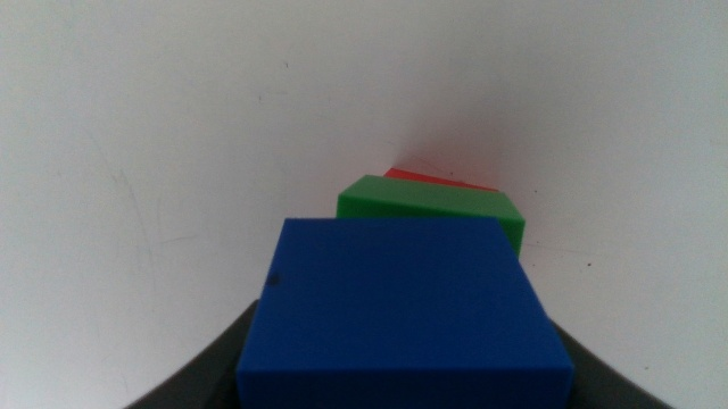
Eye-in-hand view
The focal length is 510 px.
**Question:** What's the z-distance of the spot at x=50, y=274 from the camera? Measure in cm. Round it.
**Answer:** 26 cm

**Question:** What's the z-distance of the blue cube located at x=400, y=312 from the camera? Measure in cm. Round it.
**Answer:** 9 cm

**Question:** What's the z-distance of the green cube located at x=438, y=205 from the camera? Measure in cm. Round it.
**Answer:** 13 cm

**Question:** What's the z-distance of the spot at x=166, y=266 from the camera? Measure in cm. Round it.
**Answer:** 25 cm

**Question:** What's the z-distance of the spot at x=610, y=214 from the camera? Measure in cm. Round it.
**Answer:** 22 cm

